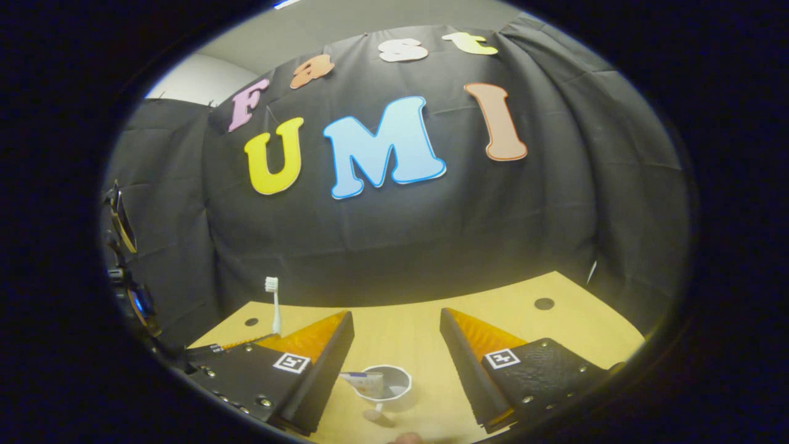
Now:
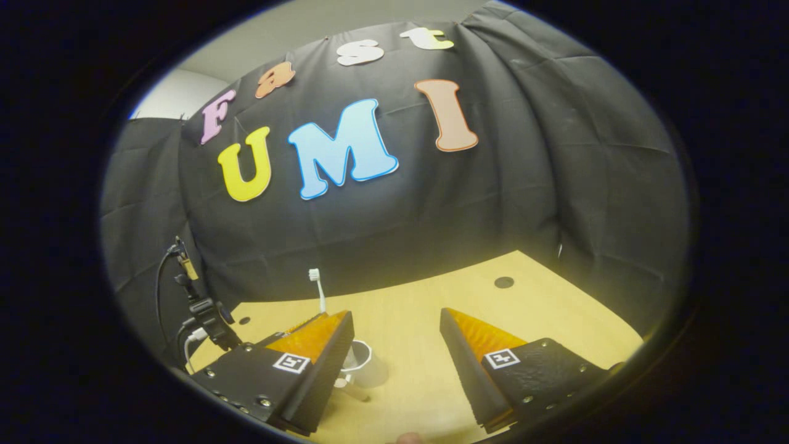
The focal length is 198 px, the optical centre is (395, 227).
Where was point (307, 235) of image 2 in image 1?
[335, 237]
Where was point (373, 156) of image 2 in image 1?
[418, 157]
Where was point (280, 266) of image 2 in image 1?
[300, 267]
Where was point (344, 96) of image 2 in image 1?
[387, 92]
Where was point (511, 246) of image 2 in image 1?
[550, 267]
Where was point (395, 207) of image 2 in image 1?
[437, 216]
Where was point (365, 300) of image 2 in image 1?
[394, 314]
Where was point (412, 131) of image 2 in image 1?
[460, 135]
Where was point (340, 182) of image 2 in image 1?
[378, 183]
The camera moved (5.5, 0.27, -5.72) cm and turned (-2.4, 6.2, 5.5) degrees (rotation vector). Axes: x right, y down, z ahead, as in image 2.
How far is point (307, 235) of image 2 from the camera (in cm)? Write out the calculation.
In image 1: (335, 237)
Lens distortion: small
With the camera's turn undone = (335, 237) rotated by (2.4, -6.2, -5.5) degrees = (312, 236)
Shift in x = 312 - 307 = 5 px, too small to triangulate
Depth by eye ≈ 65.8 cm
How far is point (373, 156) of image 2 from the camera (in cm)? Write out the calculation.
In image 1: (418, 157)
Lens distortion: too large to triangulate
Depth by eye ≈ 59.8 cm
